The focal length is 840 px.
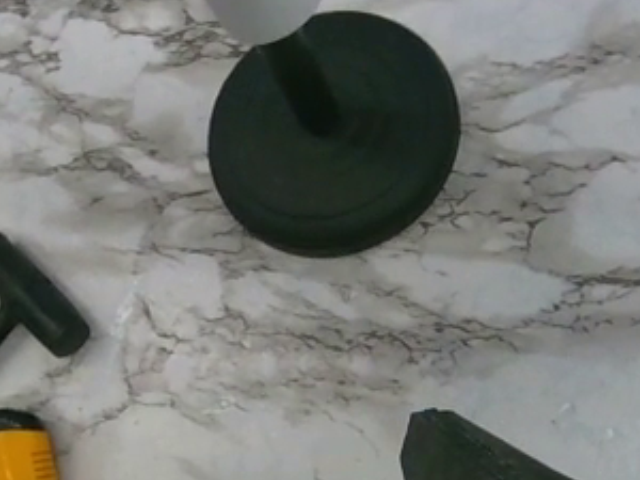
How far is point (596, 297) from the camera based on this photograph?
1.103ft

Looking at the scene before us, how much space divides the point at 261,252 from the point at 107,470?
0.390 feet

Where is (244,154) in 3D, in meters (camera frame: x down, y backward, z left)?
(-0.037, -0.375, 0.034)

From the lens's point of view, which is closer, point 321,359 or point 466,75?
point 321,359

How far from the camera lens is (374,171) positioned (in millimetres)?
360

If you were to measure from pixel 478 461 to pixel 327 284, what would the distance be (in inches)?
9.75

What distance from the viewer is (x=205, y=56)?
0.409 meters

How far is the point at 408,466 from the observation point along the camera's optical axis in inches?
5.95

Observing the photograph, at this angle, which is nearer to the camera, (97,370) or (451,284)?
(451,284)

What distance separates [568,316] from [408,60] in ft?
0.409

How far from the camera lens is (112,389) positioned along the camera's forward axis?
36.9 centimetres

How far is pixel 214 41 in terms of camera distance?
411 mm

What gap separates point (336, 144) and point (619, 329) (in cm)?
13.4

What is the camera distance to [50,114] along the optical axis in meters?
0.421

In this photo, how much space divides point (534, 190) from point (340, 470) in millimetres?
137

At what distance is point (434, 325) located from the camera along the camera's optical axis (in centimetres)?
34.6

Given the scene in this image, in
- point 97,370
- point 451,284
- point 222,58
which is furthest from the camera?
point 222,58

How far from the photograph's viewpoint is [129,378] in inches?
14.53

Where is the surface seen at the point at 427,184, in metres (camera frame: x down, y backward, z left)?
(-0.022, -0.356, -0.043)

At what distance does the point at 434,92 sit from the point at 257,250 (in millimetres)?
99

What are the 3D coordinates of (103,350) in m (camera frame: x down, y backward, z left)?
(0.051, -0.376, 0.100)

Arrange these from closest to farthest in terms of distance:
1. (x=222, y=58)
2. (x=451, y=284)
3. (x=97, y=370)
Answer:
(x=451, y=284) → (x=97, y=370) → (x=222, y=58)

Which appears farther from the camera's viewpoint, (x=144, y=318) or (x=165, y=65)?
(x=165, y=65)
